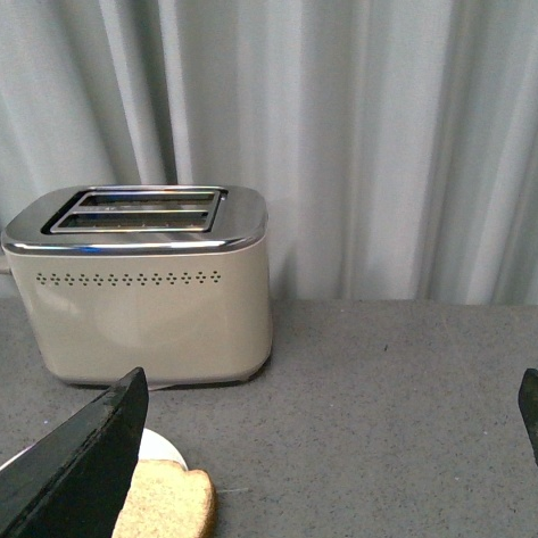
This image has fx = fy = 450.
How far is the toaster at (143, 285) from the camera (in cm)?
42.5
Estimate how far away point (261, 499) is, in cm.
38.0
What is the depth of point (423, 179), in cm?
55.5
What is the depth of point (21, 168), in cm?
57.9
